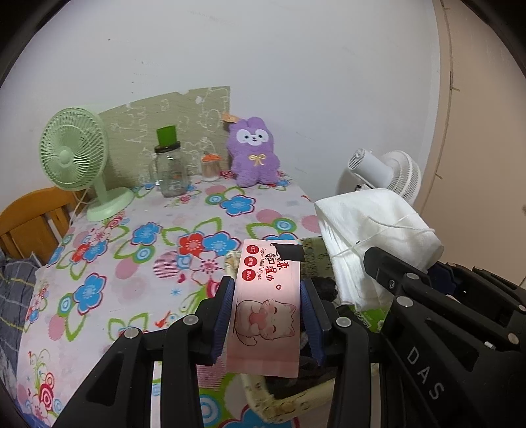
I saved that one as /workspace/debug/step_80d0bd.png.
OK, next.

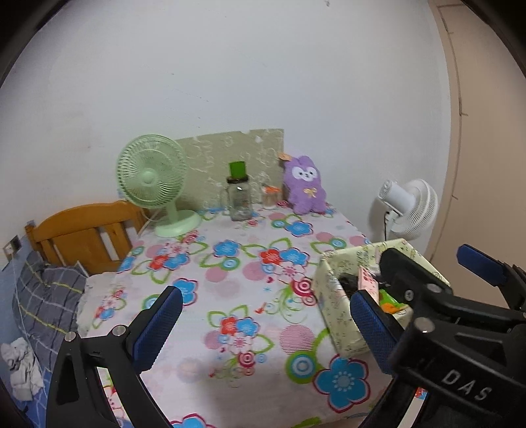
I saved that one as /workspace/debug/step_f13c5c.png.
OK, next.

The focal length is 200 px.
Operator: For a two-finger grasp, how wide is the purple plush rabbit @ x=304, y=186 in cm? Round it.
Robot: About 13 centimeters, judging by the image.
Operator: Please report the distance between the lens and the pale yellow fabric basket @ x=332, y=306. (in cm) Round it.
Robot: It's 27 centimeters away.
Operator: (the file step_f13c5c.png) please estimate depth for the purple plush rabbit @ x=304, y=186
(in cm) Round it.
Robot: Approximately 66 centimeters.
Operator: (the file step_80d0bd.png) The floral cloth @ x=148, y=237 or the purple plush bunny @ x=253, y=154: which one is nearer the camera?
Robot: The floral cloth is closer to the camera.
